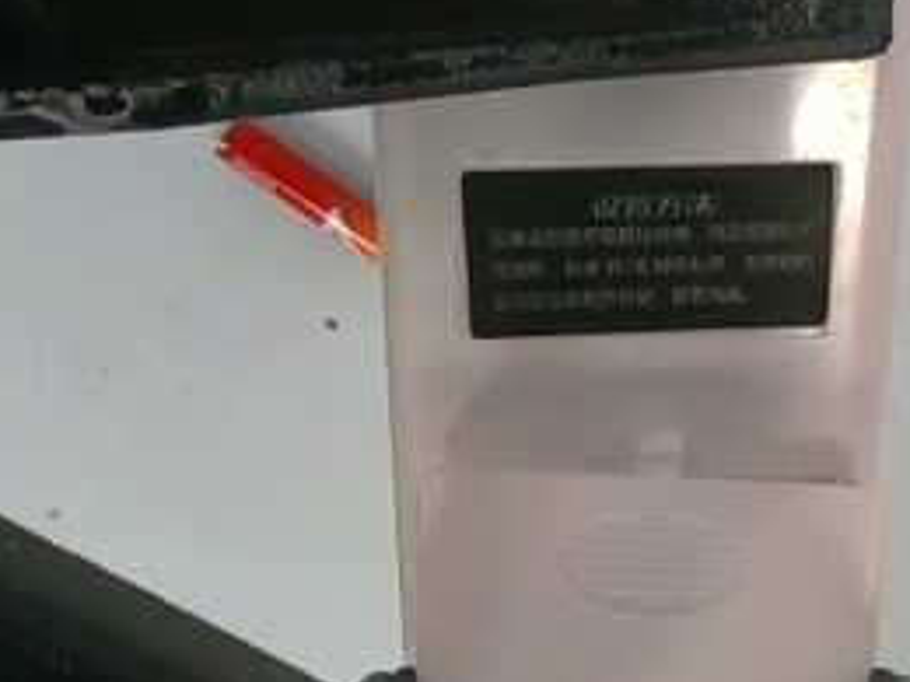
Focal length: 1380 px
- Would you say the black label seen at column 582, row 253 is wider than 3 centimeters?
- no
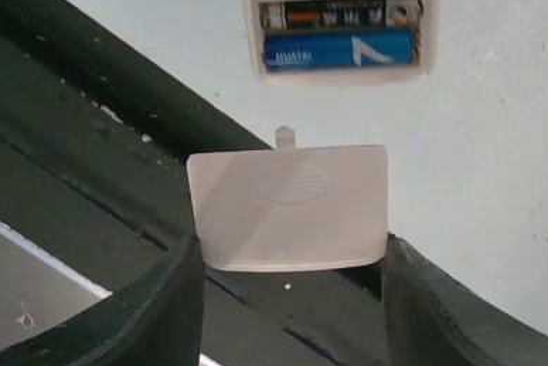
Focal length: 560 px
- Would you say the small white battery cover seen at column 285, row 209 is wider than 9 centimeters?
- no
